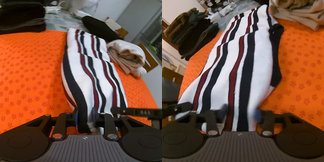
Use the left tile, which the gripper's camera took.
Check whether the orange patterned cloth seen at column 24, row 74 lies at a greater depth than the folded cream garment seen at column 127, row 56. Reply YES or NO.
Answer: NO
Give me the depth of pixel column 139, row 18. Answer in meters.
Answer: 0.958m
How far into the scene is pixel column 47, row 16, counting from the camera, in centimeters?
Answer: 51.4cm
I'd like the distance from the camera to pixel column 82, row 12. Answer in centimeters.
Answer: 67.2cm
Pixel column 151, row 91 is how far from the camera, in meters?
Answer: 1.437m
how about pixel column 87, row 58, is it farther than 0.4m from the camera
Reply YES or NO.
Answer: NO
